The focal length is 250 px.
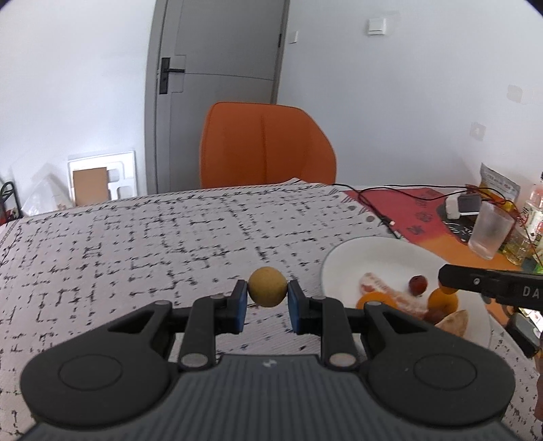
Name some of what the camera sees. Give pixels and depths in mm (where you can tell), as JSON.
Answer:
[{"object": "black-and-white patterned cloth", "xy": [153, 244], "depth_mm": 292}, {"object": "white plate", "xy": [370, 252], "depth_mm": 290}, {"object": "white charger", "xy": [456, 205], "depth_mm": 503}, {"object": "small yellow-brown round fruit", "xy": [267, 287], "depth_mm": 136}, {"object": "clear cup", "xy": [489, 234]}, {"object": "orange chair", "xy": [266, 146], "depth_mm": 772}]

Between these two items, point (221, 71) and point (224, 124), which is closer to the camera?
point (224, 124)

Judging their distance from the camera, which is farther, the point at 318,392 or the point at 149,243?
the point at 149,243

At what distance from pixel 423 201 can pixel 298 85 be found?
1.140m

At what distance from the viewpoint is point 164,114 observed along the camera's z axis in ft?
4.399

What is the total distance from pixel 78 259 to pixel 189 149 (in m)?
1.418

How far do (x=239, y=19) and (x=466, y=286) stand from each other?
1.773 meters

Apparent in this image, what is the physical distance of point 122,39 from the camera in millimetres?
981

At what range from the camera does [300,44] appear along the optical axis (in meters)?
1.264

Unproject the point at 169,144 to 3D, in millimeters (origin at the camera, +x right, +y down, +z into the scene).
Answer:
(-634, -516, 1449)

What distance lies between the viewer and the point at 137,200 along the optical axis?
0.394 m

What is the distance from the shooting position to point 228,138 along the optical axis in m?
0.653

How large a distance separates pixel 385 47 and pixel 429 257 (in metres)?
0.981

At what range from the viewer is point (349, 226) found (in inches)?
15.73

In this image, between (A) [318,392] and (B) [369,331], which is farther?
(B) [369,331]

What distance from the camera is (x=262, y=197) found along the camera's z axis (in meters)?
0.460

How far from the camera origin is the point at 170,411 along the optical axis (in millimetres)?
39

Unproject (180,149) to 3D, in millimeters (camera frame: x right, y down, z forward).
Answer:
(-573, -491, 1499)
